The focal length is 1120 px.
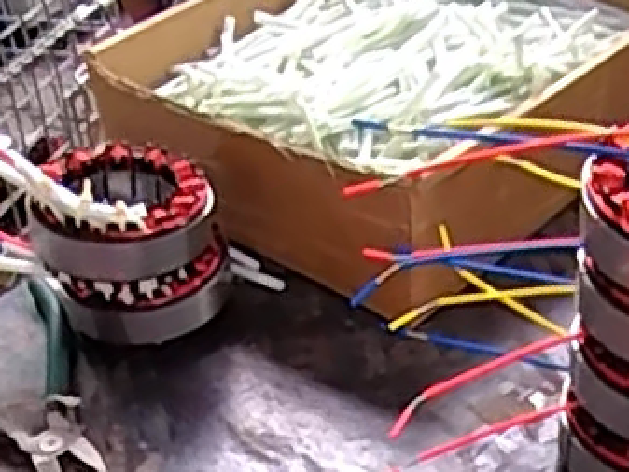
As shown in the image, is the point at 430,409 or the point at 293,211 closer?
the point at 430,409

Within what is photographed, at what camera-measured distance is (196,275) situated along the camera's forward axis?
1.834 feet

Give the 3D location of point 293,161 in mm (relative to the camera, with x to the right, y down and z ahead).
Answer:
(-10, -36, 549)

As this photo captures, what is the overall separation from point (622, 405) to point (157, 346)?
0.239m

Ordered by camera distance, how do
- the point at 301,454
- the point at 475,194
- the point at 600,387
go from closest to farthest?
the point at 600,387, the point at 301,454, the point at 475,194

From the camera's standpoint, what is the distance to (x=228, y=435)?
0.516 m

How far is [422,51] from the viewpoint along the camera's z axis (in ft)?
2.076

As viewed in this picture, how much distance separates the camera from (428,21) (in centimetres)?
64.8

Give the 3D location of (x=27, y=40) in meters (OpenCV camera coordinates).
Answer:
(-0.351, -0.239, 1.400)

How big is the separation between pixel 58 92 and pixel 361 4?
0.811 m

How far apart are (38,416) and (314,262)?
0.161m

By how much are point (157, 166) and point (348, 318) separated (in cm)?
12.4

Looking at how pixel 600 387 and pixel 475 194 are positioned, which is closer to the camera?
pixel 600 387

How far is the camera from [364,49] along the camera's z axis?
654mm

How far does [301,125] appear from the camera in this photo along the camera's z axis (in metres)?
0.583

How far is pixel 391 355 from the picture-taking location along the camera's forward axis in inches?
21.80

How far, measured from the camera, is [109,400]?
540 millimetres

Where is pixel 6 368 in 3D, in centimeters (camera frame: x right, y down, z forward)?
(-15.5, 6.7, 56.9)

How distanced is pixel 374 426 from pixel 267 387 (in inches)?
2.22

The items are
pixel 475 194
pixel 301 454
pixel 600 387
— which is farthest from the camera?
pixel 475 194

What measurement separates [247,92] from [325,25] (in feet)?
0.327

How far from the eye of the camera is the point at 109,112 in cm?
63.7
